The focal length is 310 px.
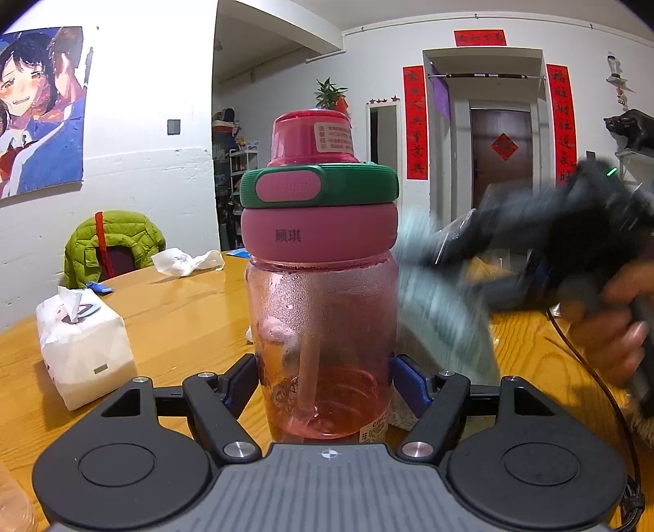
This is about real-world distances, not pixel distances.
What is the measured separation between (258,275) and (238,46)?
492.4cm

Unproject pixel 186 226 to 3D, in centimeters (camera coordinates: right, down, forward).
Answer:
(-103.2, -47.7, 197.1)

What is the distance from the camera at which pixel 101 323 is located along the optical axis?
10.02 inches

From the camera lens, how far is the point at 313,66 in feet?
11.58

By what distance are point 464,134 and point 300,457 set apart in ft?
16.69

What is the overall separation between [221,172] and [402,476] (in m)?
4.91

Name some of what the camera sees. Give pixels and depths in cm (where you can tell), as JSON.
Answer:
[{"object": "black cable", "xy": [605, 389]}, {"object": "clear pink water bottle", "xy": [323, 295]}, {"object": "wooden table", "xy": [184, 303], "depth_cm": 51.9}, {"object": "green jacket", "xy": [110, 240], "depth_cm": 133.8}, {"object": "white tissue pack", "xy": [82, 344], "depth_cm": 23.0}]

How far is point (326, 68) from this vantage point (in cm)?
346.0

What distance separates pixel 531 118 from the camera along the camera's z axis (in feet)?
10.98

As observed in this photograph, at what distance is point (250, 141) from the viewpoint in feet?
14.15

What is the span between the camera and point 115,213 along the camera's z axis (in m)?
1.40

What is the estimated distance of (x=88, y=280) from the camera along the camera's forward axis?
123.0 cm

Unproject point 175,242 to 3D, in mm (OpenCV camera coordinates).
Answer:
(-1088, -353, 1920)

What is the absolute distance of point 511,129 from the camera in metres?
3.62

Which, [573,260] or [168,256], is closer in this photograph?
[573,260]

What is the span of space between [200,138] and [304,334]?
2.36 m

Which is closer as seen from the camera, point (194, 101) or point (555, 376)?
point (555, 376)

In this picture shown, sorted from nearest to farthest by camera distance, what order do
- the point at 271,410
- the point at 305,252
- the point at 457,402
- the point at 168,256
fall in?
the point at 457,402 → the point at 305,252 → the point at 271,410 → the point at 168,256
